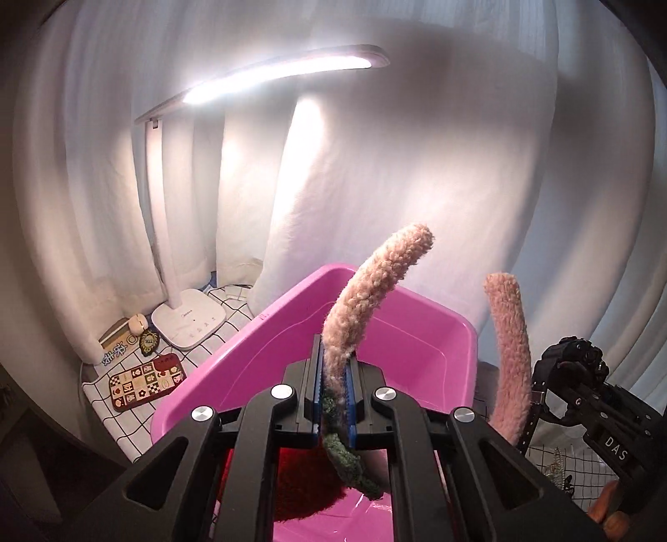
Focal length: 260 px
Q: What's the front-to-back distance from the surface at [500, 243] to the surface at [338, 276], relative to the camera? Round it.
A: roughly 14 cm
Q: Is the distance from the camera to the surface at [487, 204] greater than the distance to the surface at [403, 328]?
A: no
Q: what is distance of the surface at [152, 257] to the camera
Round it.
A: roughly 39 cm
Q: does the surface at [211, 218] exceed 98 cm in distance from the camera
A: no
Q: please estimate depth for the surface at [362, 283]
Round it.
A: roughly 11 cm
